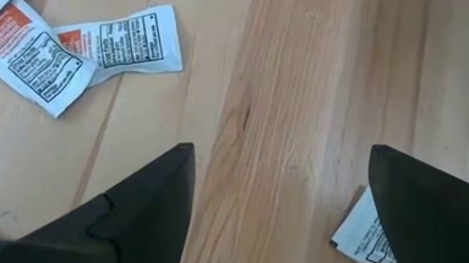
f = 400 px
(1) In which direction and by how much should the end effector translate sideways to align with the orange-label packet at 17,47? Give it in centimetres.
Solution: Approximately 10 centimetres to the left.
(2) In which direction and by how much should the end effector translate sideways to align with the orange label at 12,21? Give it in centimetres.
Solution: Approximately 11 centimetres to the left.
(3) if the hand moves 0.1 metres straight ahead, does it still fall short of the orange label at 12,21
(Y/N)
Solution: N
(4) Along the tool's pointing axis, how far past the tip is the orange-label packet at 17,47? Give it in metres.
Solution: 0.06 metres.
